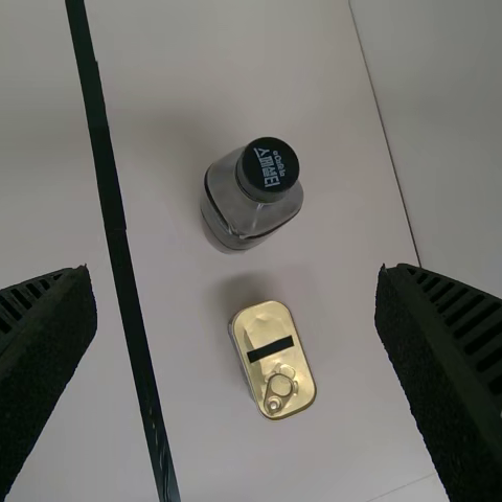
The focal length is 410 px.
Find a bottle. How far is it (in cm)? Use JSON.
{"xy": [254, 194], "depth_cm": 26.3}
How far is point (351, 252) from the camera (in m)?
0.444
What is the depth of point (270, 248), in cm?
42.3
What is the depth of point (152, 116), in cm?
41.9
